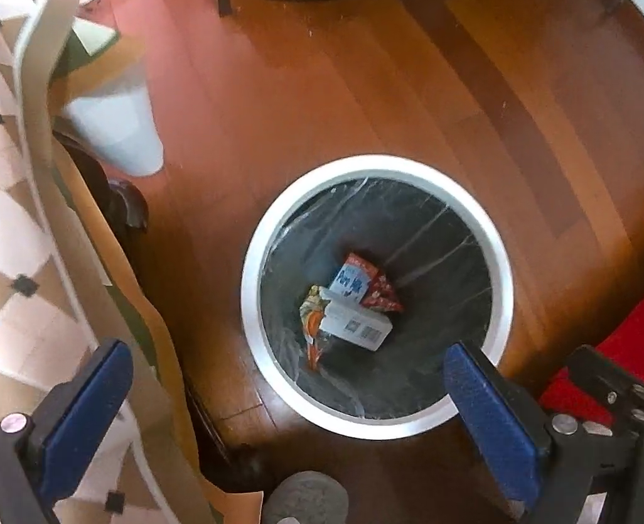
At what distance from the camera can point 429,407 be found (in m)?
0.32

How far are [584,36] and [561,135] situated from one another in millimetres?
468

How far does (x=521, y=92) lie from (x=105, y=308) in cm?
86.1

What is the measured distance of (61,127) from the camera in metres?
0.37

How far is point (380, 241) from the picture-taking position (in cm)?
49.3

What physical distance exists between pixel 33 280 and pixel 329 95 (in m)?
0.60

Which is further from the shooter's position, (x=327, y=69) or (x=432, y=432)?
(x=327, y=69)

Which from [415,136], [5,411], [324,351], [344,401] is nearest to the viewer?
[5,411]

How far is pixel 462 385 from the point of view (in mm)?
104

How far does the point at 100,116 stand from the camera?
0.39 m

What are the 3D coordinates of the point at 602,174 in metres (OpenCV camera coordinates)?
(0.661, -0.181, 0.707)

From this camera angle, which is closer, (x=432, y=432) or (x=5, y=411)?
(x=5, y=411)

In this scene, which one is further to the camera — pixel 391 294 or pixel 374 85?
pixel 374 85

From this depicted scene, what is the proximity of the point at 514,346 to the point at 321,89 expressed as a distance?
575 mm

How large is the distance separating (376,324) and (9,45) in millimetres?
521

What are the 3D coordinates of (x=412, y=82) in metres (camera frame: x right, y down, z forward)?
(0.183, -0.342, 0.676)

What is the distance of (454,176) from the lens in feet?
2.13

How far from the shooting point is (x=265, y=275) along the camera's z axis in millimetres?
329

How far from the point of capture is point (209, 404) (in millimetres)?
538

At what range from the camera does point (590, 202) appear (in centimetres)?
68.6

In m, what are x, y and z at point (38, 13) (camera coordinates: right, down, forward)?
(-0.245, -0.215, 0.216)

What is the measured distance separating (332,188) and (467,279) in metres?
0.17

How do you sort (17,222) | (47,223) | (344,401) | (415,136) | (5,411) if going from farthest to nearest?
1. (415,136)
2. (344,401)
3. (47,223)
4. (17,222)
5. (5,411)
